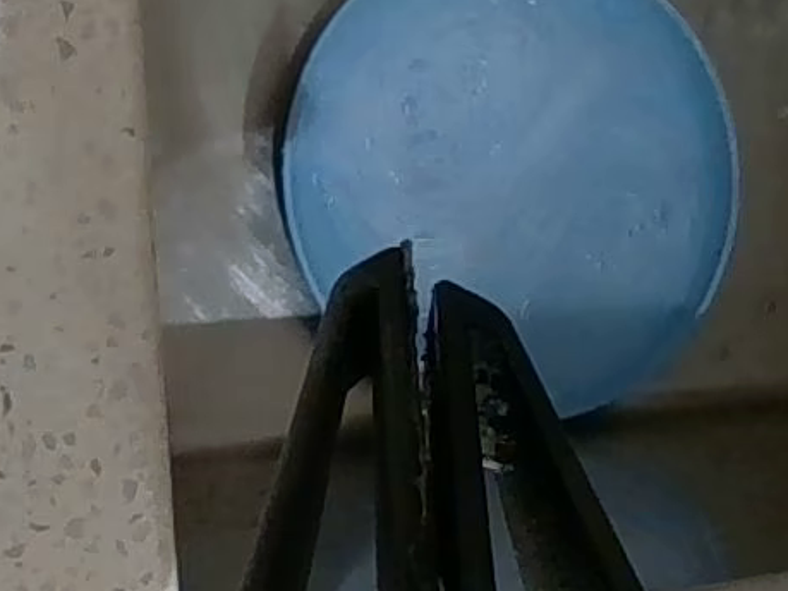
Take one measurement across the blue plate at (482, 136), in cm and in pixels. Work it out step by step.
Actual size ≈ 19.8 cm
Edges: (311, 55), (729, 252)
Size in pixels = √((729 - 311)² + (252 - 55)²) = 462 px
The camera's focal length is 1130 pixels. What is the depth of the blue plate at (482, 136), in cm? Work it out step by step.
Depth = focal length · actual size / size in pixels = 1130 · 19.8 / 462 = 48.4 cm
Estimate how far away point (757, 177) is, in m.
0.51
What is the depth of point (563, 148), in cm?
46.8
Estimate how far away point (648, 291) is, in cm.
47.8
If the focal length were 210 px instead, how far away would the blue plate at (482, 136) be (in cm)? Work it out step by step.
Depth = focal length · actual size / size in pixels = 210 · 19.8 / 462 = 9.0 cm
